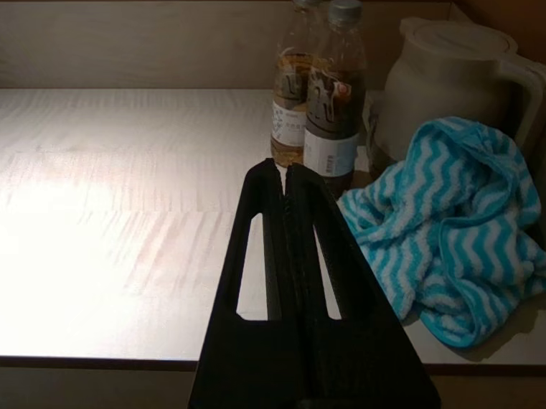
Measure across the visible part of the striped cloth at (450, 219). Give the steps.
True size: about 18.8 cm
Edge pixels: (410, 145), (505, 320)
Size in the image = sqrt((505 - 410)^2 + (320 - 145)^2) = 199 px
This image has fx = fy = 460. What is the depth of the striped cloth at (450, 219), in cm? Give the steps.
Distance from the camera = focal length * true size / size in the image = 460 * 18.8 / 199 = 43.5 cm
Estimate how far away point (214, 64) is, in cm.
81.1
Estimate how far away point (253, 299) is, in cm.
46.8
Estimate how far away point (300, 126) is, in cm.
59.9
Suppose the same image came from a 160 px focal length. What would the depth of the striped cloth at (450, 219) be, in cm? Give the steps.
Distance from the camera = focal length * true size / size in the image = 160 * 18.8 / 199 = 15.1 cm
